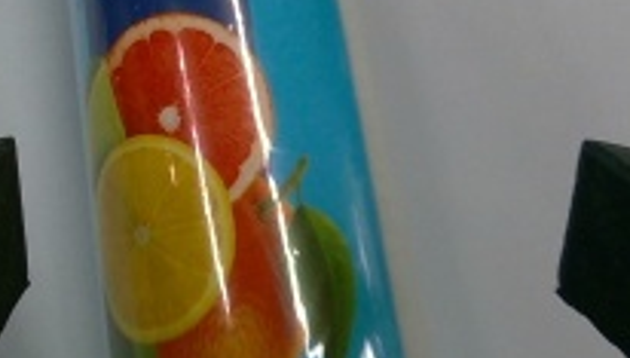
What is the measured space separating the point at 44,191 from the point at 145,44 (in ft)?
0.19

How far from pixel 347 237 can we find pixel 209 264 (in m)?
0.02

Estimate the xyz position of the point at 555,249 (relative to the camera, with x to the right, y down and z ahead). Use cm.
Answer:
(6.1, 1.8, 18.3)

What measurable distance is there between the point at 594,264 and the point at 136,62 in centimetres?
7.5

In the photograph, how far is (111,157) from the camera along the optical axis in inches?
4.23

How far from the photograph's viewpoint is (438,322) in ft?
0.56

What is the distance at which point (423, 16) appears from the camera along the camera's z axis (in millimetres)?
186

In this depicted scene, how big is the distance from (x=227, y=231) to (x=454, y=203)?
8.9 cm

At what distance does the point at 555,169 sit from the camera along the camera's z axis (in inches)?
7.40

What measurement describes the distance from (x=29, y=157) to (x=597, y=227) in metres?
0.12

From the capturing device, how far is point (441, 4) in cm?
18.8

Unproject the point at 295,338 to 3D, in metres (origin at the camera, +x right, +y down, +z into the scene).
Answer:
(-0.003, 0.024, 0.102)

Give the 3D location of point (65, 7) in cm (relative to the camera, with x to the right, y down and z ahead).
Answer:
(-6.2, -4.2, 15.6)

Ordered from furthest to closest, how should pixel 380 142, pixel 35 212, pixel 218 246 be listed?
pixel 380 142 > pixel 35 212 > pixel 218 246

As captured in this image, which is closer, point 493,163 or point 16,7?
point 16,7

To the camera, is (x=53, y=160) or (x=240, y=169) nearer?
(x=240, y=169)

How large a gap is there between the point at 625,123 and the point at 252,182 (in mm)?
135

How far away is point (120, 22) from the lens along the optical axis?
10.9cm

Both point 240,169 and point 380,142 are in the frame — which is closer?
point 240,169

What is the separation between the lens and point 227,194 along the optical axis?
0.10m

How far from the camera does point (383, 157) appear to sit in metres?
0.17

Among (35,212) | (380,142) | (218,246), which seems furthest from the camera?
(380,142)

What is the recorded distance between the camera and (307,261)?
10.5cm
